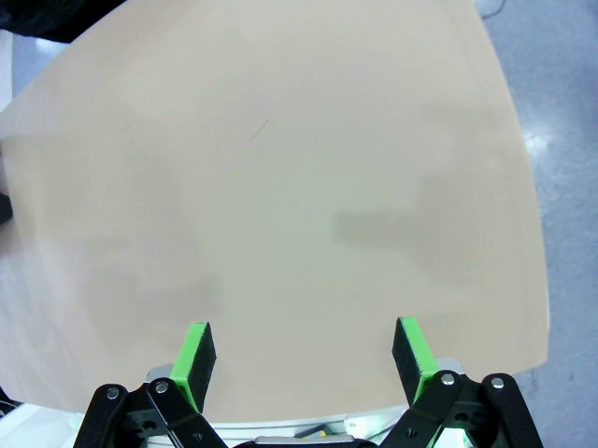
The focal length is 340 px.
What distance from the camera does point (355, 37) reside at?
29.7cm

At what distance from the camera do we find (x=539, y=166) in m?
1.027

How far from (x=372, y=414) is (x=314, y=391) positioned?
0.202 m

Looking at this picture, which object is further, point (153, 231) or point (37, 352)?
point (37, 352)

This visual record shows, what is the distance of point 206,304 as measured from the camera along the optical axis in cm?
38.3

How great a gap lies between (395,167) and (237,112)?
0.170m

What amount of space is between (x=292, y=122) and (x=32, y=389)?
31.52 inches

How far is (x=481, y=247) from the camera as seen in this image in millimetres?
308

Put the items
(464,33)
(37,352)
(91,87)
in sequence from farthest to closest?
(37,352)
(91,87)
(464,33)

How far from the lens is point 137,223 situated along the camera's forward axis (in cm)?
38.4

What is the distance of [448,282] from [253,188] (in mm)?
222

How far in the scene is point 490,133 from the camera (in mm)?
287

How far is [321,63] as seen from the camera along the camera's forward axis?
0.309 meters

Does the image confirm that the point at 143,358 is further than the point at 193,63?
Yes

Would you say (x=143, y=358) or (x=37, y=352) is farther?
(x=37, y=352)

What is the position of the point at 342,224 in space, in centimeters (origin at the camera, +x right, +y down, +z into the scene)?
(4.3, -0.6, 33.4)

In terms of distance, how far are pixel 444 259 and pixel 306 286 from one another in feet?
0.477

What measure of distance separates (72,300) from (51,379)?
9.77 inches

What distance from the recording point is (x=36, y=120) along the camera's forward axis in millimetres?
398

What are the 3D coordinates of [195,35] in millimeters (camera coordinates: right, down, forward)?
(-117, -222, 328)

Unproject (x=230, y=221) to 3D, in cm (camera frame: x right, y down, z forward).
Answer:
(-7.3, -1.0, 35.8)

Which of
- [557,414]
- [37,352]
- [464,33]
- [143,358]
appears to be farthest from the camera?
[557,414]

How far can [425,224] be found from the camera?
0.317 metres
